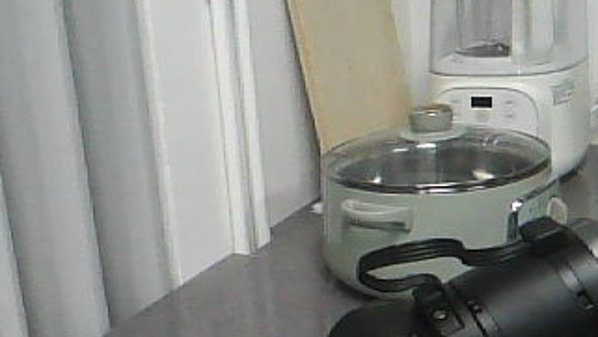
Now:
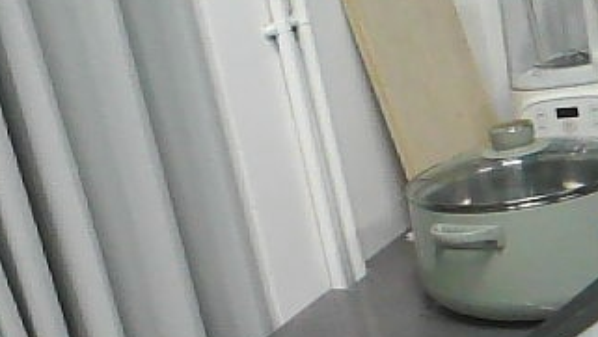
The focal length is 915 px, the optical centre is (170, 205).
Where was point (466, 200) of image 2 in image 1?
[377, 178]
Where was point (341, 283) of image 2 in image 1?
[244, 249]
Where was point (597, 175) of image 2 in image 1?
[507, 168]
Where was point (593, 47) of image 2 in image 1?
[514, 39]
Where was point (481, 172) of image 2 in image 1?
[395, 152]
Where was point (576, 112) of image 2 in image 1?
[490, 102]
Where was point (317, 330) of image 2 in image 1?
[216, 293]
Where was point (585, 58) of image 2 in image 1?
[505, 50]
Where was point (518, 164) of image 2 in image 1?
[432, 149]
